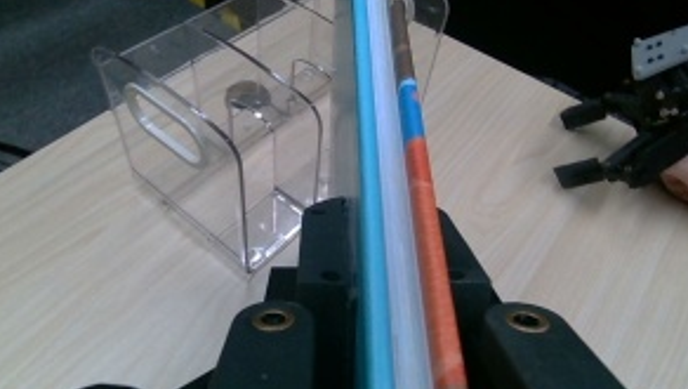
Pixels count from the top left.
Pick the farther one: the spot at pixel (392,368) or the spot at pixel (133,359).
The spot at pixel (133,359)
Pick the farther one: the spot at pixel (479,293) or the spot at pixel (241,128).
The spot at pixel (241,128)
Pick the farther one: the spot at pixel (519,194) or the spot at pixel (599,354).
The spot at pixel (519,194)
